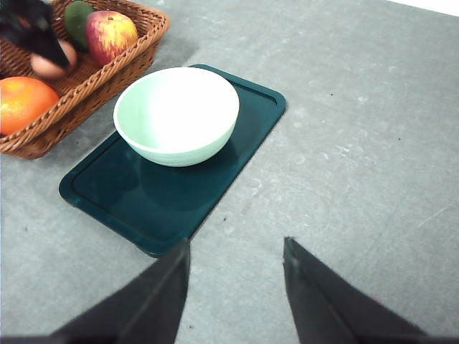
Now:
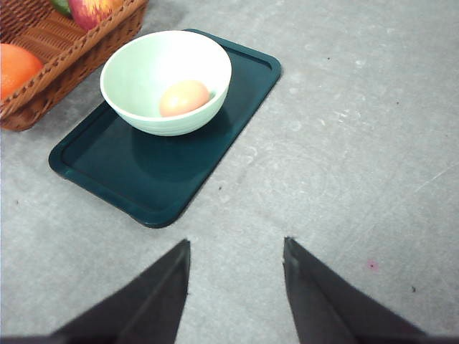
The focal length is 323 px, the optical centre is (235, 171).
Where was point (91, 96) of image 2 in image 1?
[103, 126]
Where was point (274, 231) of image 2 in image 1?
[277, 265]
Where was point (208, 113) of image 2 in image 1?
[215, 146]
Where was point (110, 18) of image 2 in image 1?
[124, 55]
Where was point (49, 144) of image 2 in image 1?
[61, 172]
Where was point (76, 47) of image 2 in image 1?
[91, 81]
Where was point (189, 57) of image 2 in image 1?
[198, 92]
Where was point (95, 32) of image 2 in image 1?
[109, 67]
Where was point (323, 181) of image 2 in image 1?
[326, 215]
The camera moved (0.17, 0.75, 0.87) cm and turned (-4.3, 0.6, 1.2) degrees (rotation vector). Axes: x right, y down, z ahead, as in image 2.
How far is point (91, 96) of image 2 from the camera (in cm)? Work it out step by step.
Same point in image 1: (103, 126)
Lens distortion: small
Without the rotation = (103, 126) rotated by (4.3, -0.6, -1.2) degrees = (96, 104)
Parallax in y = 104 − 96 = 8 px, too small to triangulate
Depth ≈ 40.4 cm
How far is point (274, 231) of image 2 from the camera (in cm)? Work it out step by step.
Same point in image 1: (277, 265)
Lens distortion: small
Without the rotation = (277, 265) rotated by (4.3, -0.6, -1.2) degrees = (274, 238)
Parallax in y = 238 − 231 = 7 px, too small to triangulate
Depth ≈ 30.8 cm
